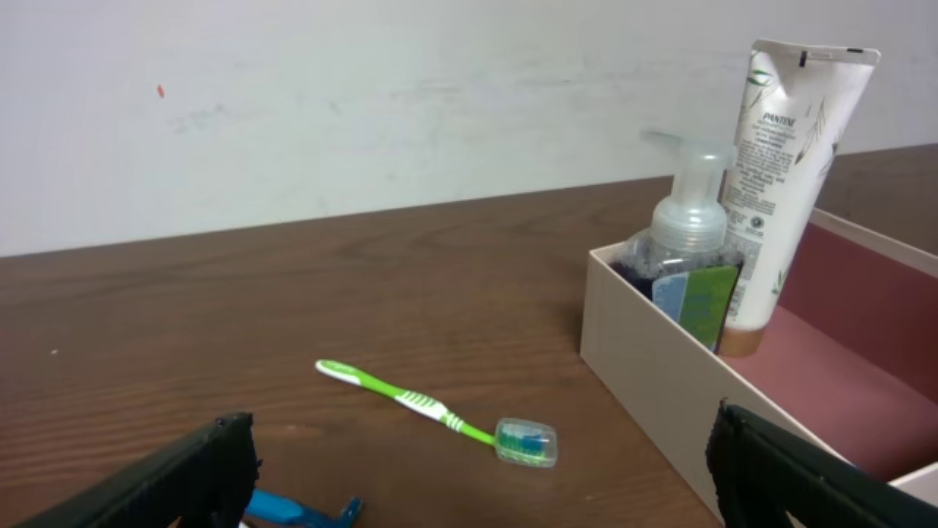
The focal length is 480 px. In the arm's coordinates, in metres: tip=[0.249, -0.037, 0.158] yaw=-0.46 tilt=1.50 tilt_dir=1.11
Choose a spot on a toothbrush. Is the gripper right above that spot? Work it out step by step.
Toothbrush: pixel (522, 440)
Going straight down, the gripper lands: below the image
Error right in the image ~ 0.026 m
Error up in the image ~ 0.123 m
Image right, in the arm's axes = (cos(yaw), sin(yaw)) = (cos(-0.46), sin(-0.46)) = (0.896, -0.444)
Image up, in the arm's axes = (-sin(yaw), cos(yaw)) = (0.444, 0.896)
Move = error right * image right + error up * image up = 0.026 * (0.896, -0.444) + 0.123 * (0.444, 0.896) = (0.078, 0.099) m
Goal = tip + move = (0.249, -0.037) + (0.078, 0.099) = (0.327, 0.062) m
Distance to move = sqrt(0.078**2 + 0.099**2) = 0.126 m
Lined up (within 0.02 m)? 0.126 >= 0.02, so no
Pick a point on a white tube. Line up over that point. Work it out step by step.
White tube: pixel (806, 79)
Going straight down, the gripper lands: below the image
Error right in the image ~ 0.186 m
Error up in the image ~ 0.213 m
Image right, in the arm's axes = (cos(yaw), sin(yaw)) = (cos(-0.46), sin(-0.46)) = (0.896, -0.444)
Image up, in the arm's axes = (-sin(yaw), cos(yaw)) = (0.444, 0.896)
Move = error right * image right + error up * image up = 0.186 * (0.896, -0.444) + 0.213 * (0.444, 0.896) = (0.261, 0.108) m
Goal = tip + move = (0.249, -0.037) + (0.261, 0.108) = (0.510, 0.071) m
Distance to move = sqrt(0.261**2 + 0.108**2) = 0.282 m
Lined up already (within 0.02 m)? 0.282 >= 0.02, so no
